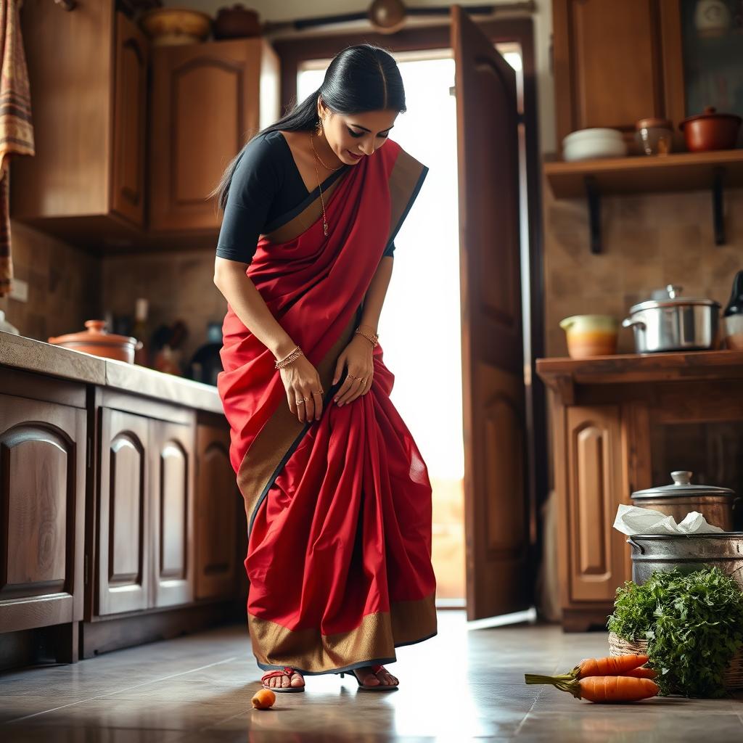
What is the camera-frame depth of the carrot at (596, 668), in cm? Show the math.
Edge pixels: (524, 675), (647, 665)
Real size across the view ≈ 23.0 cm
Apparent size = √((647 - 524)² + (675 - 665)²) = 123 px
Focal length ≈ 1020 px
Distance = focal length · real size / apparent size = 1020 · 23.0 / 123 = 190.7 cm
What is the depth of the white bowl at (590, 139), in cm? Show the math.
Edge pixels: (562, 141), (625, 141)
Real size across the view ≈ 21.6 cm
Apparent size = 625 - 562 = 63 px
Distance = focal length · real size / apparent size = 1020 · 21.6 / 63 = 349.7 cm
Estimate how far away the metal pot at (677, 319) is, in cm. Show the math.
Edge pixels: (622, 321), (719, 321)
Real size across the view ≈ 29.3 cm
Apparent size = 719 - 622 = 97 px
Distance = focal length · real size / apparent size = 1020 · 29.3 / 97 = 308.1 cm
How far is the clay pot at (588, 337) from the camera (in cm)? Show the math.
Edge pixels: (560, 326), (617, 326)
Real size across the view ≈ 18.6 cm
Apparent size = 617 - 560 = 57 px
Distance = focal length · real size / apparent size = 1020 · 18.6 / 57 = 332.8 cm
